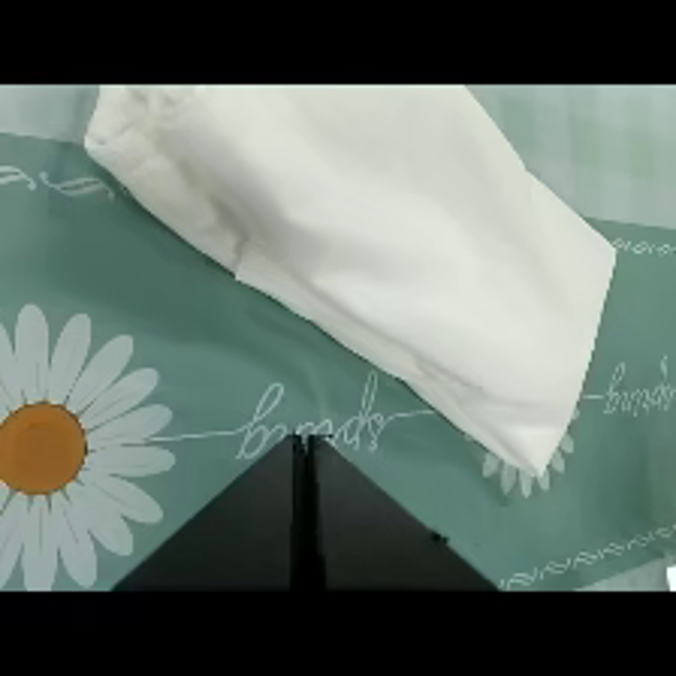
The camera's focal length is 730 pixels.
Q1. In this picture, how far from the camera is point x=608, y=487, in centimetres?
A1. I'd say 53.2 cm.

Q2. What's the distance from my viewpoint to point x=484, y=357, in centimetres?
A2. Somewhere near 38.2 cm.

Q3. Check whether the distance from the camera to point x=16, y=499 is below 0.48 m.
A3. yes

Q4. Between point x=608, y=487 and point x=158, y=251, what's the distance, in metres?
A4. Roughly 0.376 m.

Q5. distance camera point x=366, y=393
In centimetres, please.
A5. Its depth is about 40.6 cm.

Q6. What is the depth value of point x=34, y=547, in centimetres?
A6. Close to 29.7 cm.

